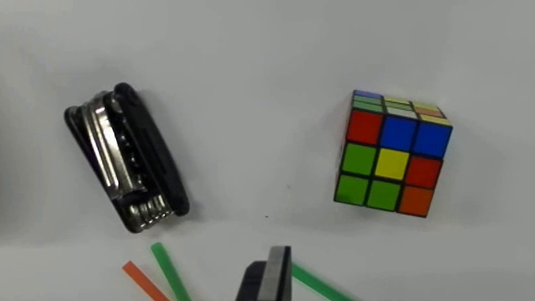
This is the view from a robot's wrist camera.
### If the cube located at (393,158) were dragged vertically to the bottom of the photo, would the bottom-left quarter contain it?
no

### If the cube located at (393,158) were shoved straight toward the black multi-tool, which way would it slide in the camera's view, left or right?
left

### If you stood where the camera is, facing the same way, which way, left or right, would you turn your head to look straight at the black multi-tool?
left

